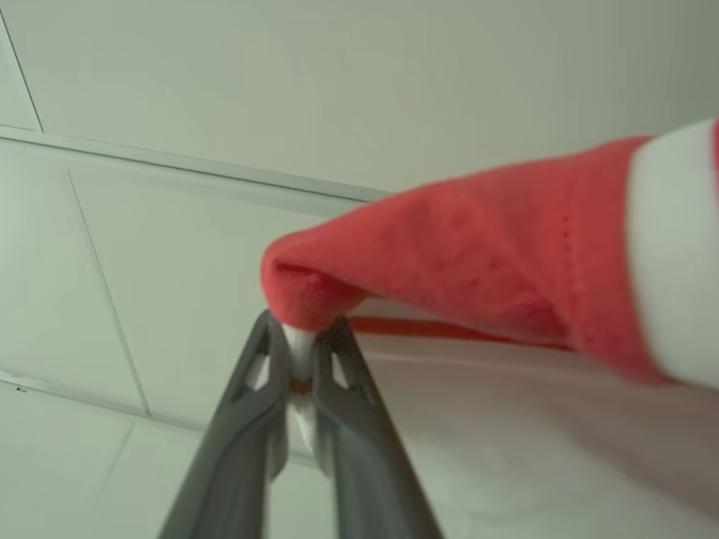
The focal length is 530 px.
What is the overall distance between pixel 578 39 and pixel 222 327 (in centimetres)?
78.8

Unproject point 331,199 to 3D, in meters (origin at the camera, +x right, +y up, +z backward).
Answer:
(-0.044, 0.107, -0.814)

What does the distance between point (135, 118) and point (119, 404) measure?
931mm

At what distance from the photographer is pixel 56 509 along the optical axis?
1.240m

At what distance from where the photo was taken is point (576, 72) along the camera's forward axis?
677 mm

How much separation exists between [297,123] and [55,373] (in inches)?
42.13

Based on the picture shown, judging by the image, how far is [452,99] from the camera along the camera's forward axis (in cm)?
70.7

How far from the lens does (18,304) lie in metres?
1.147

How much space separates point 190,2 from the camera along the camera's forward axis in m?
0.643

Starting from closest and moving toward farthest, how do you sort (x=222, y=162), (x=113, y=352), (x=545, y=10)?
(x=545, y=10)
(x=222, y=162)
(x=113, y=352)

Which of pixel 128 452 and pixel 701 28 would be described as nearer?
pixel 701 28

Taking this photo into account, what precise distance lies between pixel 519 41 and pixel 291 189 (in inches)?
14.29

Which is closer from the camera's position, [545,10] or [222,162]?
[545,10]

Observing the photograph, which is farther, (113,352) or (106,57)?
(113,352)

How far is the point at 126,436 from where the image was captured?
1374 millimetres

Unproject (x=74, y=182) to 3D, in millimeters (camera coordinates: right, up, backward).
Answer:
(-497, 154, -867)

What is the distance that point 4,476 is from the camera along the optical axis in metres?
1.267

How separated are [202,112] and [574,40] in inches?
19.04

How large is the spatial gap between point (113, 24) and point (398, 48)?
37.9cm

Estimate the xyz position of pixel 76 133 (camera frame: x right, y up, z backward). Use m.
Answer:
(-0.454, 0.221, -0.798)

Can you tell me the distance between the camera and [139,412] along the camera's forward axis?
4.572 feet

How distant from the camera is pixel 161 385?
127.2cm

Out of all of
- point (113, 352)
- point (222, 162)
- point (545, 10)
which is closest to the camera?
point (545, 10)
